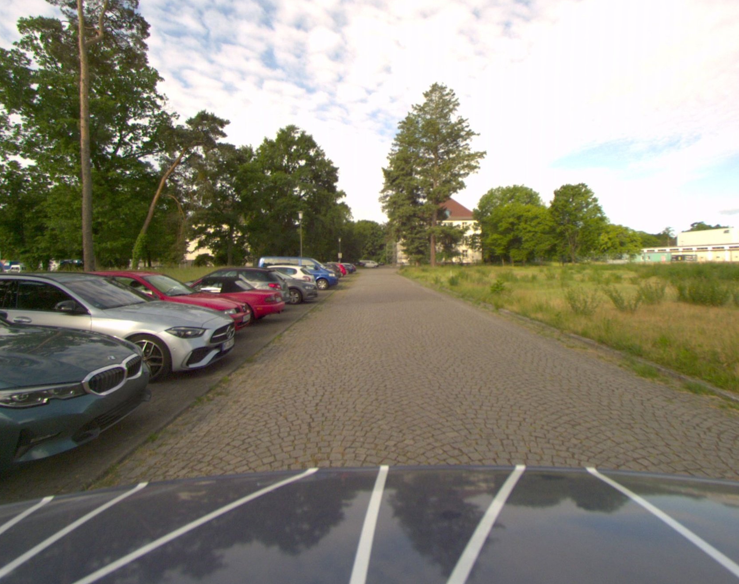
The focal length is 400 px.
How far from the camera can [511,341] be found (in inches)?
325

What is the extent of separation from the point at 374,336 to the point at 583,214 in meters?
50.5

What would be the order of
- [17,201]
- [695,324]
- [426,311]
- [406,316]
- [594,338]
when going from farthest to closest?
[17,201] > [426,311] > [406,316] > [695,324] > [594,338]

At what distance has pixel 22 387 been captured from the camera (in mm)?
3213

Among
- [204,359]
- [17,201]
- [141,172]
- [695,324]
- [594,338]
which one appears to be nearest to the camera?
[204,359]

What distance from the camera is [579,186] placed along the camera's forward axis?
169 ft

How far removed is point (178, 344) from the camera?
18.3 feet

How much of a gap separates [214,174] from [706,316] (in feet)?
157

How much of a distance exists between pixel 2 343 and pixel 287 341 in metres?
5.27

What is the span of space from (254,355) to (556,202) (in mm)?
52605

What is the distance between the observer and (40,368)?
3.50 m

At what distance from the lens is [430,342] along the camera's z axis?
8171 mm

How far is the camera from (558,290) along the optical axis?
19405 mm

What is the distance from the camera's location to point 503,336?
8783 millimetres

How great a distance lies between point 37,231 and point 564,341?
250ft

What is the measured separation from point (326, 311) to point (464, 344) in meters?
7.17

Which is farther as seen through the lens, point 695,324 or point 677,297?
point 677,297

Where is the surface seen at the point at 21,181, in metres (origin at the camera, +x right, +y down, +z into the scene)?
(-49.82, -16.04, 59.31)

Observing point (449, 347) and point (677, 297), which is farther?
point (677, 297)

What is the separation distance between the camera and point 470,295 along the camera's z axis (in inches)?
666

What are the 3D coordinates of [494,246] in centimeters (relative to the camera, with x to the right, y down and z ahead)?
(2190, -790, 6816)

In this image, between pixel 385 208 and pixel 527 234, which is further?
pixel 385 208

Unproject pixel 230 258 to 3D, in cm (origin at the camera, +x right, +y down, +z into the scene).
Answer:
(-2082, -527, 6173)
